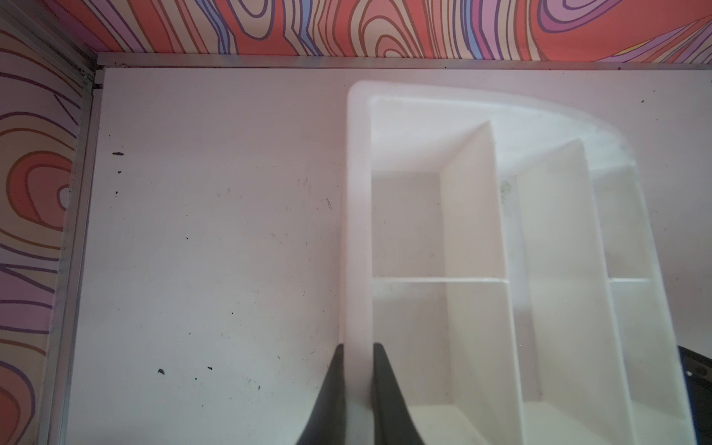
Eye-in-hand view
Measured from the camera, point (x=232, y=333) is 30.8 cm away.
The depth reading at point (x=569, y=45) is 44.8 cm.
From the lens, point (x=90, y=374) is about 28.5 cm away.
